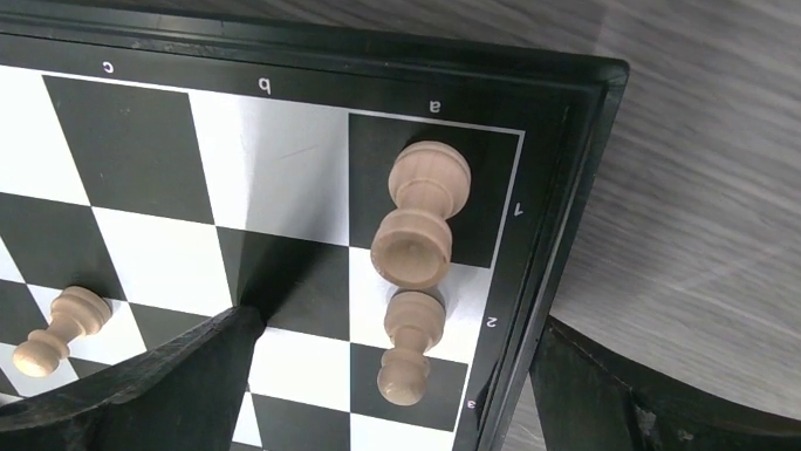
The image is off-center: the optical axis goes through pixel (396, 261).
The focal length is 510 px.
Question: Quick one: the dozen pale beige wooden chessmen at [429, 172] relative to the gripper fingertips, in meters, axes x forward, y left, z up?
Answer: (-0.046, -0.010, 0.035)

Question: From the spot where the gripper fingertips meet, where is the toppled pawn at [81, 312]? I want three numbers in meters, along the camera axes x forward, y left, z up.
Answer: (0.003, 0.093, 0.001)

